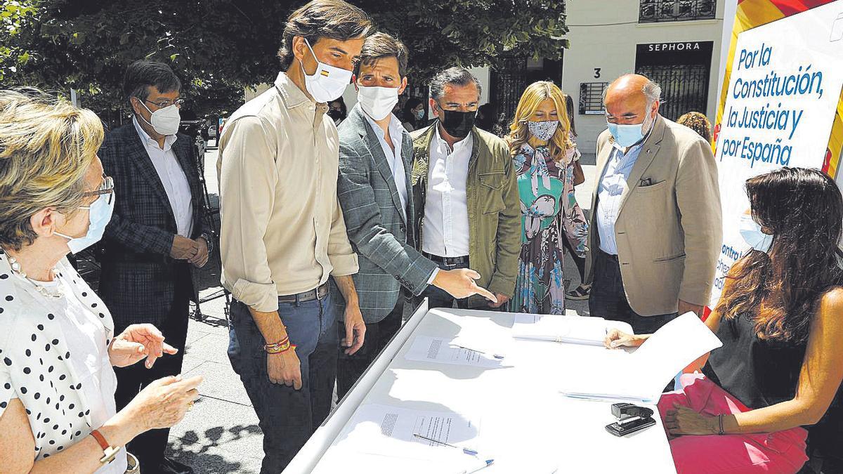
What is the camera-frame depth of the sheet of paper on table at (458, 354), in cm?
213.5
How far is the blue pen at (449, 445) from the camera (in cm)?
149.7
